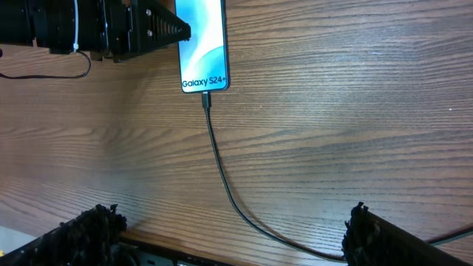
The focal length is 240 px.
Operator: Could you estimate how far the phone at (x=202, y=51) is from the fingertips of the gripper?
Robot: approx 27.8 centimeters
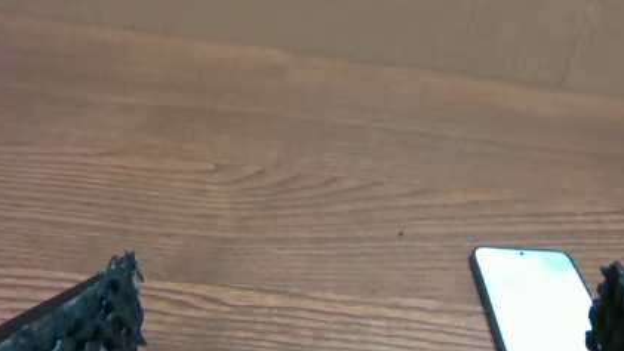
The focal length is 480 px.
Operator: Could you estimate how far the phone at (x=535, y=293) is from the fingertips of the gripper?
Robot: approx 25.6 centimeters
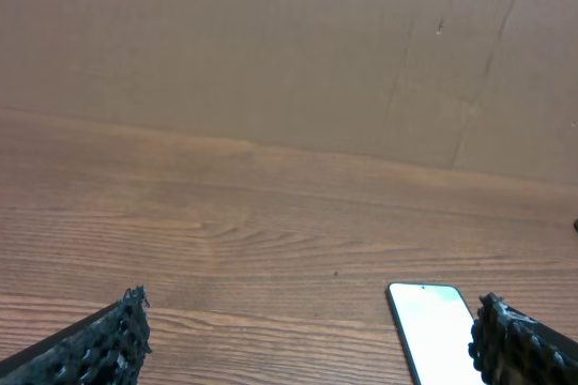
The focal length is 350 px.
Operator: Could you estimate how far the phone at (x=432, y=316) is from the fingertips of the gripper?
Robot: approx 25.7 centimeters
